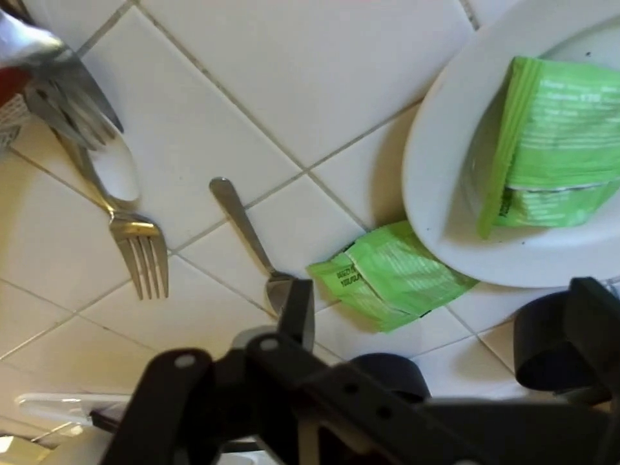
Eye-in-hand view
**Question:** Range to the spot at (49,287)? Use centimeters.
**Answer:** 34.8 cm.

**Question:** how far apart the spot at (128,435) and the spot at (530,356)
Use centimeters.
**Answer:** 31.6 cm.

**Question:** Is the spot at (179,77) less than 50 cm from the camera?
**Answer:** Yes.

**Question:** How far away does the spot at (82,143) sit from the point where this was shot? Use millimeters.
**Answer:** 239 mm.

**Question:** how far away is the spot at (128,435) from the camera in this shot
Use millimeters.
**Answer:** 89 mm.

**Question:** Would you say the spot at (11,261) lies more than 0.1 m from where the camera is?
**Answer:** Yes.

